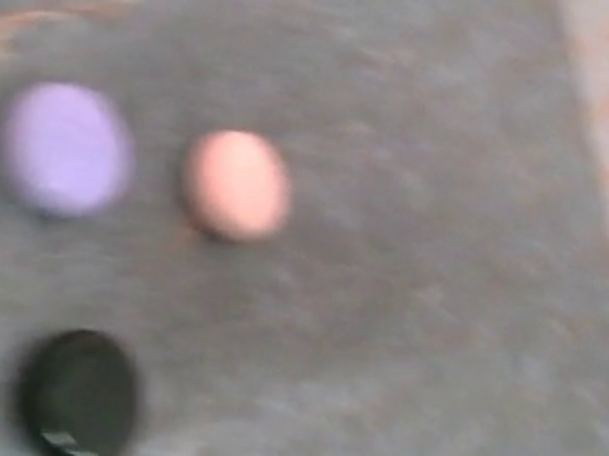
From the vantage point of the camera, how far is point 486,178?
0.605 m

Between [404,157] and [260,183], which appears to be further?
[404,157]

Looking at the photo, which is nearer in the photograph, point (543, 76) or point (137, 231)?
point (137, 231)

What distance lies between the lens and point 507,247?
60.9cm

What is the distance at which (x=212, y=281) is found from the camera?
1.174 feet

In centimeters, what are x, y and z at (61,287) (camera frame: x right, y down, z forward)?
(-8.9, 2.2, 29.3)

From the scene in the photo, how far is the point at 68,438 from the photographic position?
0.262 metres

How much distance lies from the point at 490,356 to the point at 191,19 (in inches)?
11.87

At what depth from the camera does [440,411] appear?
48.9 centimetres

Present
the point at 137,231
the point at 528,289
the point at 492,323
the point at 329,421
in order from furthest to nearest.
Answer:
the point at 528,289 → the point at 492,323 → the point at 329,421 → the point at 137,231

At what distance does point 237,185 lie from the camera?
13.95 inches

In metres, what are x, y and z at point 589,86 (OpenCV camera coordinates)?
(0.284, -0.143, 0.875)

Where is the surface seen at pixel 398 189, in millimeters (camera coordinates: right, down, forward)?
(55, -23, 504)

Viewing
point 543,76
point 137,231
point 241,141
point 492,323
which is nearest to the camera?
point 137,231

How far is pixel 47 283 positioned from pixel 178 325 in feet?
0.219

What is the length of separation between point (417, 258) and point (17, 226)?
279mm

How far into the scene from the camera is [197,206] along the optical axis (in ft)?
1.149

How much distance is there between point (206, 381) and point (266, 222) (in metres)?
0.075

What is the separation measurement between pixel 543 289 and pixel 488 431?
0.508 ft

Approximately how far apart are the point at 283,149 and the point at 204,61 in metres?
0.064

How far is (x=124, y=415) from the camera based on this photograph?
11.11 inches

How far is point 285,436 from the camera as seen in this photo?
1.233ft

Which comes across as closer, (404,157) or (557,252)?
(404,157)
